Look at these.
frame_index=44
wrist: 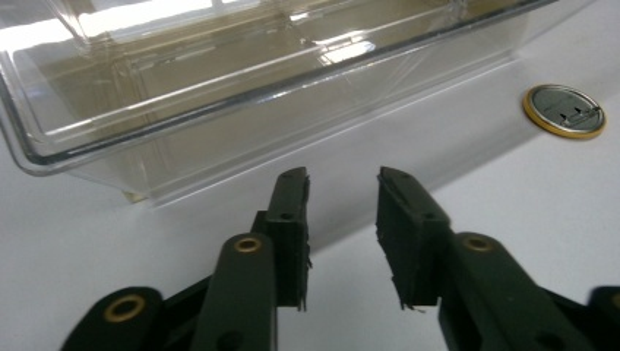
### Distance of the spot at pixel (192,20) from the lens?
About 22.8 centimeters.

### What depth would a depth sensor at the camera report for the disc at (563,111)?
About 18.8 centimeters.

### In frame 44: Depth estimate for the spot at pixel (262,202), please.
About 15.7 centimeters.

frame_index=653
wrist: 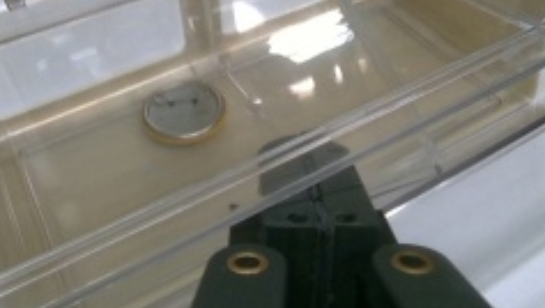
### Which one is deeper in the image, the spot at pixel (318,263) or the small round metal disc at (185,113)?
The small round metal disc at (185,113).

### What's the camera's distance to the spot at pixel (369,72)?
About 28.4 centimeters.

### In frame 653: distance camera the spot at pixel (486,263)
About 21.3 centimeters.

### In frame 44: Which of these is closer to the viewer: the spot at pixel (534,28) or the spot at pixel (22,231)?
The spot at pixel (22,231).

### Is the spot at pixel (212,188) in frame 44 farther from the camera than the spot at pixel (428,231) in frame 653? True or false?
False.

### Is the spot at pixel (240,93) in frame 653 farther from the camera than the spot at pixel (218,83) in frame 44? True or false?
True.

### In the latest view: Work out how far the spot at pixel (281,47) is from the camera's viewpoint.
About 29.6 centimeters.

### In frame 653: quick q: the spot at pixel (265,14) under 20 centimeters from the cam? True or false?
False.

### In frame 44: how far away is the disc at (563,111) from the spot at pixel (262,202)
About 18.5 centimeters.

